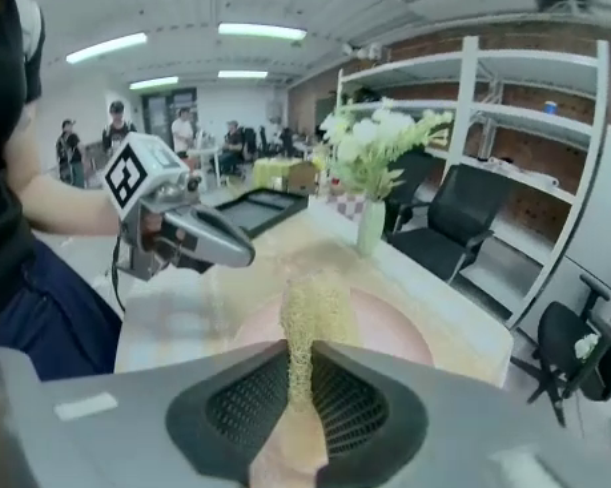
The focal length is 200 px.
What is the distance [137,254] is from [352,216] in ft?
4.377

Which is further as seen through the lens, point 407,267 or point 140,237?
point 407,267

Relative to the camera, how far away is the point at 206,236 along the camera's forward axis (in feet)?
0.637

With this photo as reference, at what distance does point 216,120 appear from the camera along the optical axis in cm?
452.2

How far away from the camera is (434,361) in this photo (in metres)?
0.238

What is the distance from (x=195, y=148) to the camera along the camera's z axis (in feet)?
11.611

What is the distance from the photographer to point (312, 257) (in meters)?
0.456

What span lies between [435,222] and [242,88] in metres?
5.787

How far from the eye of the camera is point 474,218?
1.075 m

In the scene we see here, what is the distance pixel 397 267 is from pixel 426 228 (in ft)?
4.098

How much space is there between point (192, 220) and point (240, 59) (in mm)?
5217

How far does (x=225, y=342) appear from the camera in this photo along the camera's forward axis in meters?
0.260

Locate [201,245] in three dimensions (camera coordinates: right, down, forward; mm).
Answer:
(-109, 2, 196)

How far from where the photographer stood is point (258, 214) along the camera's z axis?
64.1 centimetres

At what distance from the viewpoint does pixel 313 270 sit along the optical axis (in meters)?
0.414

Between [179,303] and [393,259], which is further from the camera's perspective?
[393,259]

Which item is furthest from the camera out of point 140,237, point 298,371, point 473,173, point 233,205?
point 473,173

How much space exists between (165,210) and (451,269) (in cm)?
127.4

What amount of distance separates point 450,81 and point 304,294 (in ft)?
9.273

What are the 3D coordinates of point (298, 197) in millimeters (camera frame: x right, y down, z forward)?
(-24, -168, 709)

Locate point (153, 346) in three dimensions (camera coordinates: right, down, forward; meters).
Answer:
(-0.222, 0.152, 0.234)

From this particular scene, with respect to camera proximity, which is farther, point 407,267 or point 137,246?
point 407,267

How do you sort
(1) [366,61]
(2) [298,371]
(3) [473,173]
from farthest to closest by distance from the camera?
(1) [366,61], (3) [473,173], (2) [298,371]
